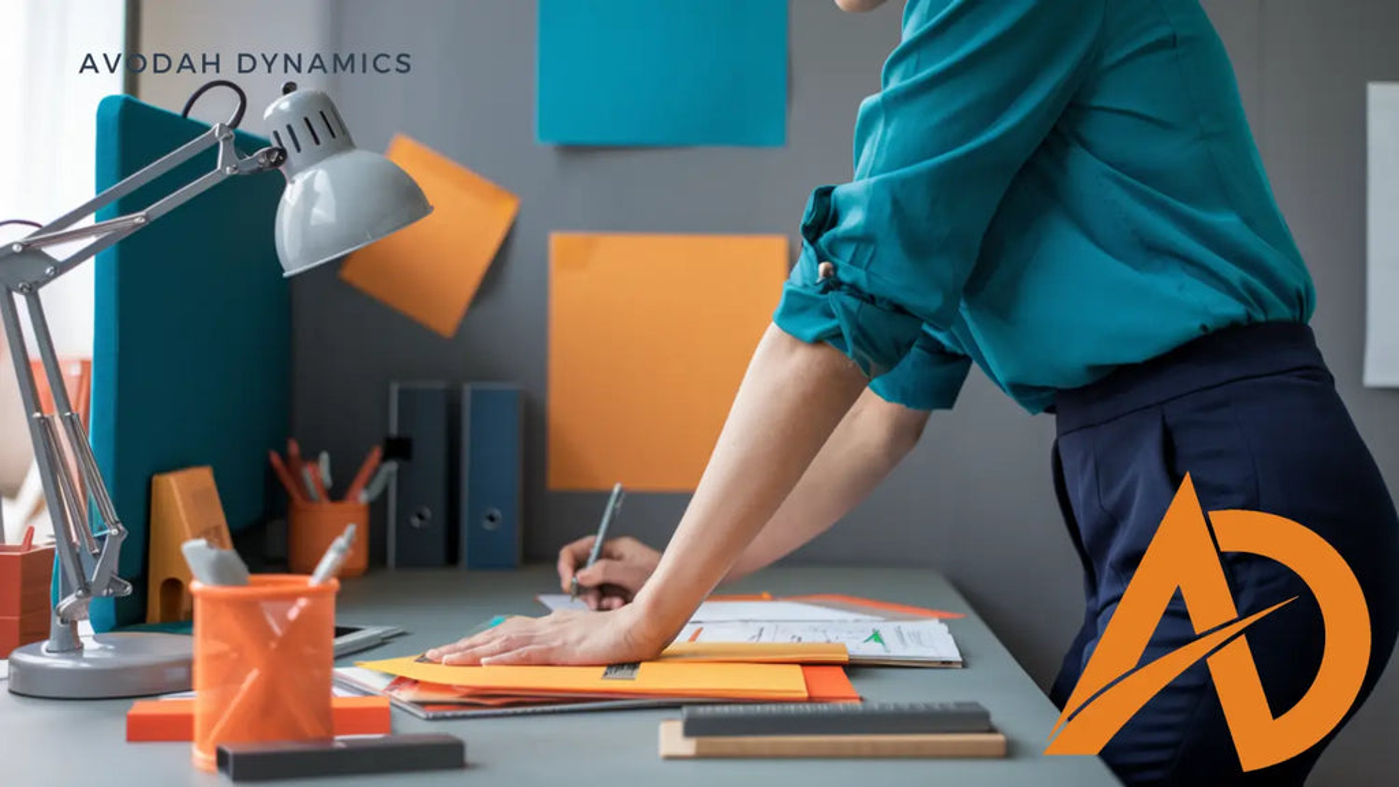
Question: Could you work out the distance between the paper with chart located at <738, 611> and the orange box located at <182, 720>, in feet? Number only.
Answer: 2.0

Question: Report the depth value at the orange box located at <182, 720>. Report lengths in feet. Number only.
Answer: 3.8

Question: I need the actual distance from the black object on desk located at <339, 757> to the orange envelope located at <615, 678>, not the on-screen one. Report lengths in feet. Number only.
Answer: 0.8

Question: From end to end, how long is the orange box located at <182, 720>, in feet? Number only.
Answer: 0.5

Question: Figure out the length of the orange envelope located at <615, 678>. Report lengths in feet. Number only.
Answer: 0.9

